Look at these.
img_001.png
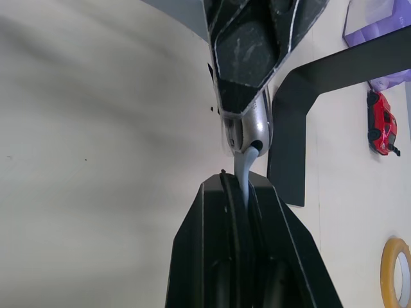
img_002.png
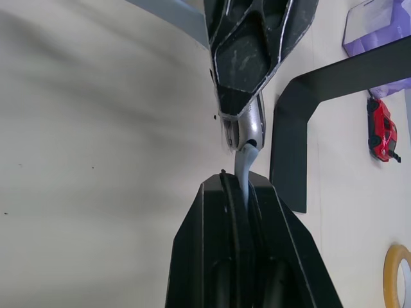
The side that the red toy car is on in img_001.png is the right.
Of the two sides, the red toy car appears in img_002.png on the right.
